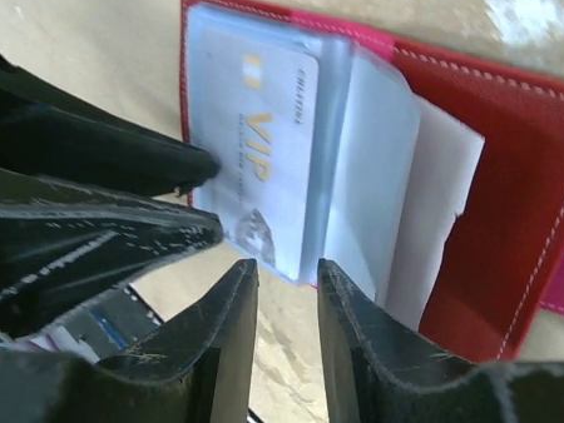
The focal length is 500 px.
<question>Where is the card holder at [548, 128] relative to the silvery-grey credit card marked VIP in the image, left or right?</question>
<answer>right</answer>
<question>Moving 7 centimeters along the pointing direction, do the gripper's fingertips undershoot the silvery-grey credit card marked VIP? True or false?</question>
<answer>false</answer>
